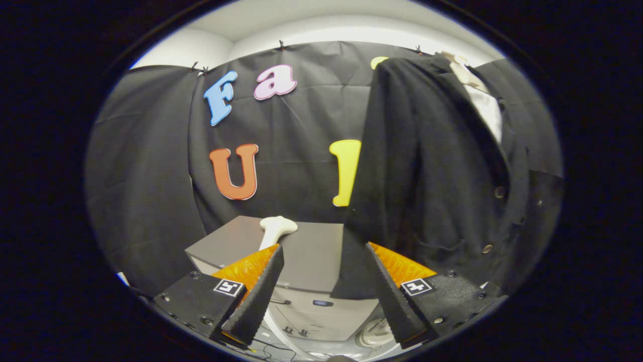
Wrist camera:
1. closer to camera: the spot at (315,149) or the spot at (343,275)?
The spot at (343,275)
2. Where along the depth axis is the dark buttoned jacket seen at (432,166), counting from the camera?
0.184 metres
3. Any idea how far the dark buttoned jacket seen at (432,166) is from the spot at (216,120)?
0.858 metres
